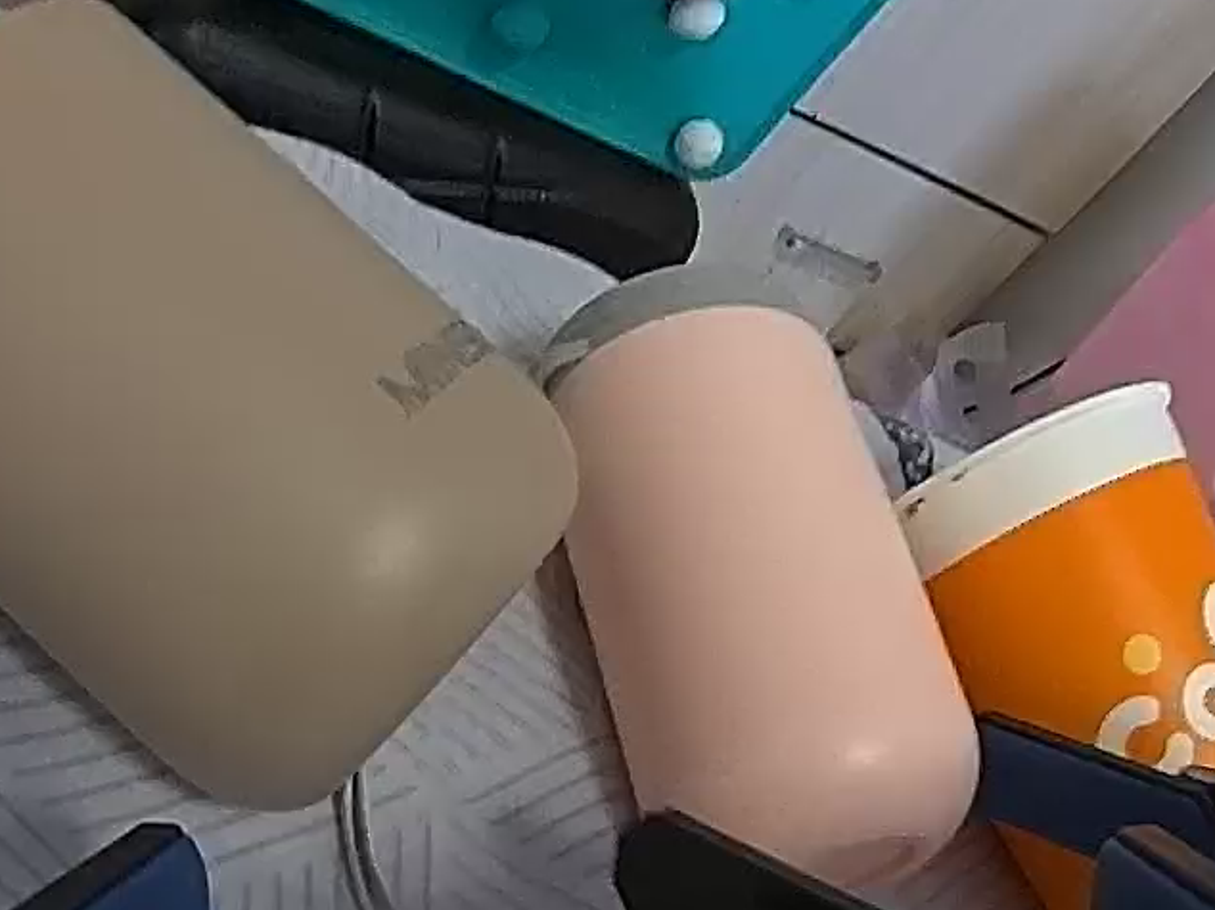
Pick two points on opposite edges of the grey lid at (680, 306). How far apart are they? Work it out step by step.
True span ≈ 4.4 cm
Endpoints: (546, 346), (767, 281)
Apparent span = √((767 − 546)² + (346 − 281)²) = 230 px
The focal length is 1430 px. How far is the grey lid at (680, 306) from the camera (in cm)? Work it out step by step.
Depth = focal length × true span ÷ apparent span = 1430 × 4.4 ÷ 230 = 27.4 cm
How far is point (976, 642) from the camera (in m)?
0.287
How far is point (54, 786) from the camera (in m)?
0.188
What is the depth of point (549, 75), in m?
0.697
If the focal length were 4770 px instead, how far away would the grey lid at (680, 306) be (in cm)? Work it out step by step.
Depth = focal length × true span ÷ apparent span = 4770 × 4.4 ÷ 230 = 91.3 cm
